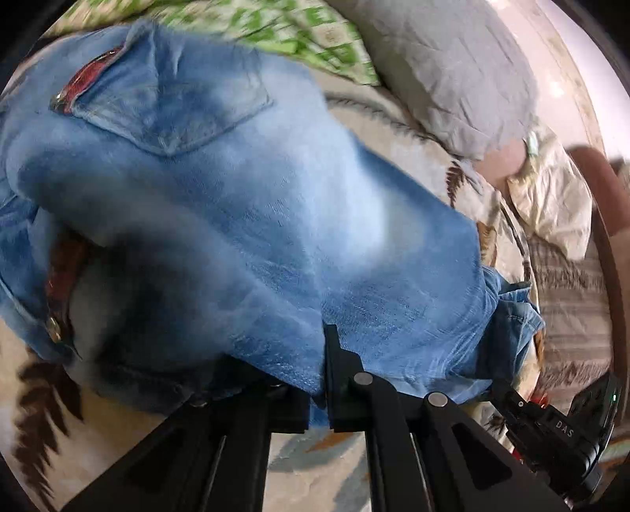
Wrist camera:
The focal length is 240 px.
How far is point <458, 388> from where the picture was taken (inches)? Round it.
about 7 inches
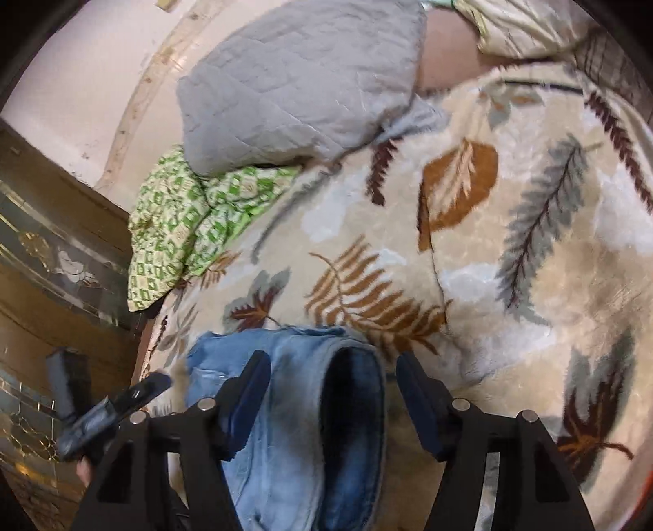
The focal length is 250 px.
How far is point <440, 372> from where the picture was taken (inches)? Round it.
about 6 inches
